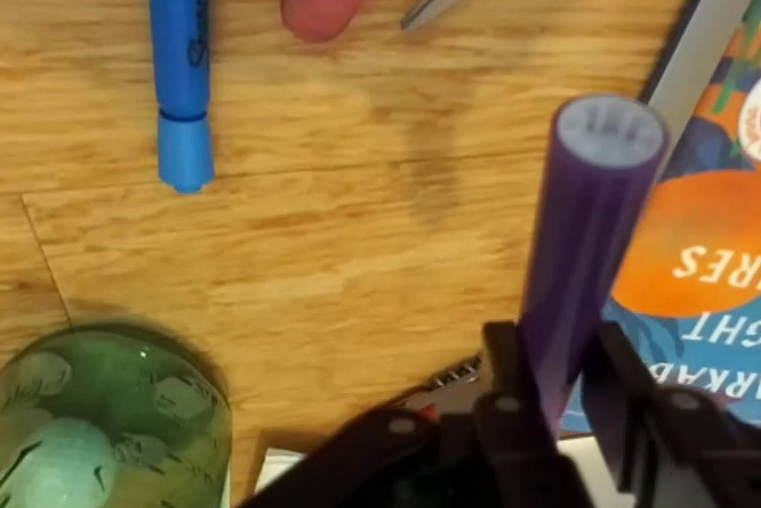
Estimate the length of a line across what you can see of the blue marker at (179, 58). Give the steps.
Real size ≈ 1.6 cm
Edge pixels: (154, 58), (209, 58)
Size in pixels = 209 - 154 = 55 px
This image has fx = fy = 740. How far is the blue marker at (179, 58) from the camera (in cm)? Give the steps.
Distance from the camera = focal length · real size / size in pixels = 740 · 1.6 / 55 = 21.5 cm
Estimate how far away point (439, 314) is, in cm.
31.7
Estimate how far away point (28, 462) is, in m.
0.228
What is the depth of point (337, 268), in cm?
29.3
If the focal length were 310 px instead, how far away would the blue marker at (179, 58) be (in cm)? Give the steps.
Distance from the camera = focal length · real size / size in pixels = 310 · 1.6 / 55 = 9.0 cm
